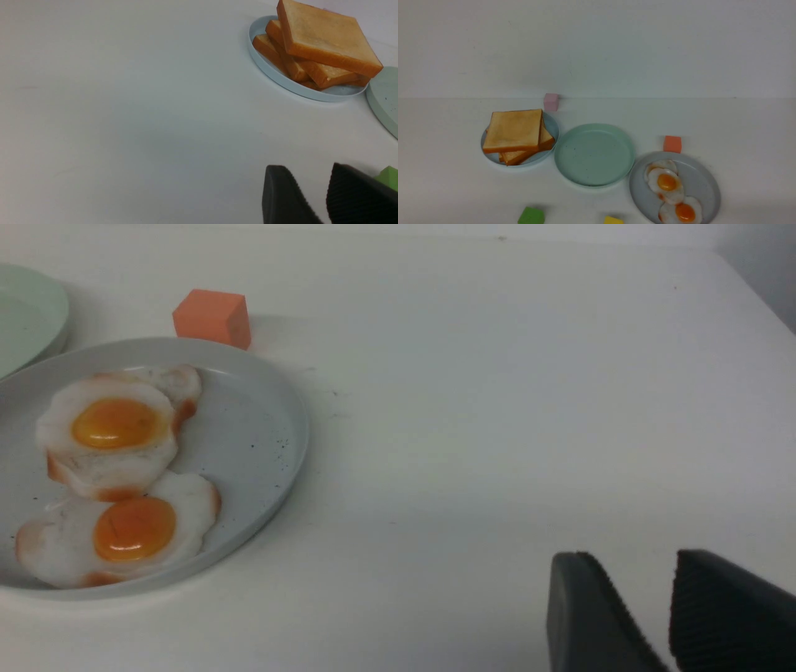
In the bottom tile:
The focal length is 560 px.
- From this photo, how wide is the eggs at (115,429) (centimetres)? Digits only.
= 7.4
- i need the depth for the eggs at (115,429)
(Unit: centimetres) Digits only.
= 30.2
